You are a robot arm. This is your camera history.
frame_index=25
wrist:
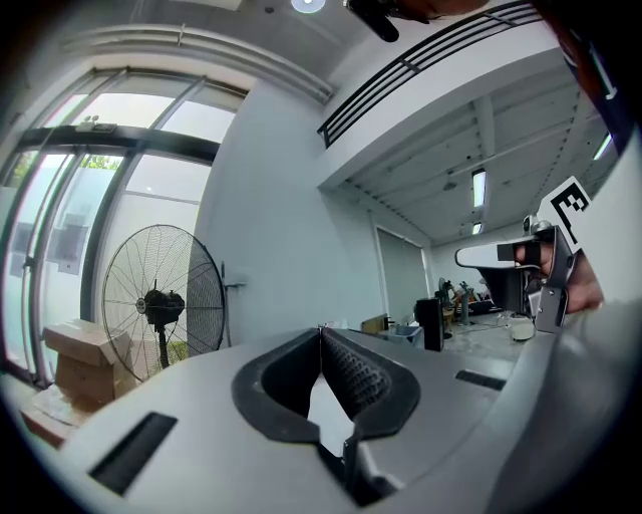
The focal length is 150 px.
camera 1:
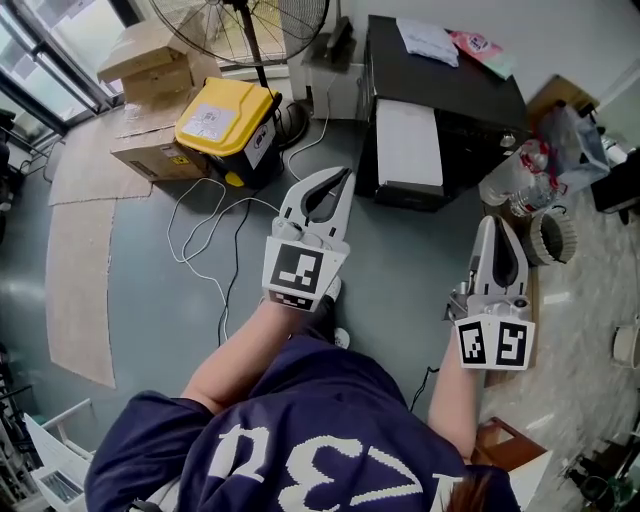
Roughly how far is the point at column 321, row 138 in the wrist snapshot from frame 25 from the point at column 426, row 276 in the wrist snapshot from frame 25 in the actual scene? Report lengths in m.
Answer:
The distance separating the point at column 321, row 138 in the wrist snapshot from frame 25 and the point at column 426, row 276 in the wrist snapshot from frame 25 is roughly 4.88 m.
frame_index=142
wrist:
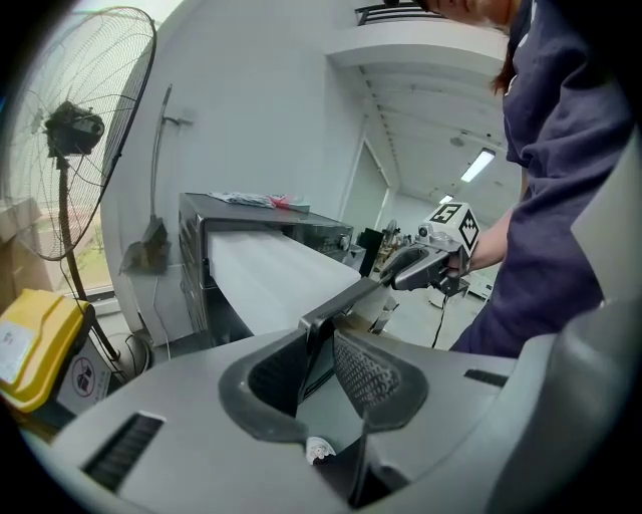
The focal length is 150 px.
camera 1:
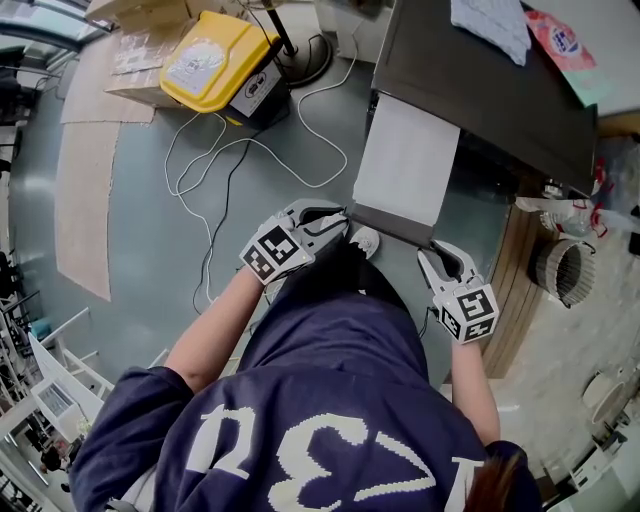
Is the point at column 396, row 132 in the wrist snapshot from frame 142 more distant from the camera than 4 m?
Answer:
no
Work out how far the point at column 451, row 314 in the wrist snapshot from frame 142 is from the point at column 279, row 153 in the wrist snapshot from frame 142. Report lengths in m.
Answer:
The vector from the point at column 451, row 314 in the wrist snapshot from frame 142 to the point at column 279, row 153 in the wrist snapshot from frame 142 has a length of 3.90 m.
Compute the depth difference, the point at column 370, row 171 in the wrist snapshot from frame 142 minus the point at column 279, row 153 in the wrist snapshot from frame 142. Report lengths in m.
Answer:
The point at column 370, row 171 in the wrist snapshot from frame 142 is farther from the camera than the point at column 279, row 153 in the wrist snapshot from frame 142 by 1.90 m.
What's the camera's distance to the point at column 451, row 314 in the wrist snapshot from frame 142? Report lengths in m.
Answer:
The distance from the camera to the point at column 451, row 314 in the wrist snapshot from frame 142 comes out to 2.40 m.
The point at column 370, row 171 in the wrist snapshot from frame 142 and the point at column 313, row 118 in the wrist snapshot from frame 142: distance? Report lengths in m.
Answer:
The Euclidean distance from the point at column 370, row 171 in the wrist snapshot from frame 142 to the point at column 313, row 118 in the wrist snapshot from frame 142 measures 2.21 m.
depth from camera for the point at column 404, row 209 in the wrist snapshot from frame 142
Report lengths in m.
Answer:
The point at column 404, row 209 in the wrist snapshot from frame 142 has a depth from the camera of 4.84 m.
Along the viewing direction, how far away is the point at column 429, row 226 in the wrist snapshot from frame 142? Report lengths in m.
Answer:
The camera sees the point at column 429, row 226 in the wrist snapshot from frame 142 at a depth of 0.26 m.
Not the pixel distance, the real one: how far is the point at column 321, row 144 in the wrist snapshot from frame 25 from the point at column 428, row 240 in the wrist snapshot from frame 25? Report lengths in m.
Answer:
The estimated distance from the point at column 428, row 240 in the wrist snapshot from frame 25 to the point at column 321, row 144 in the wrist snapshot from frame 25 is 4.58 m.
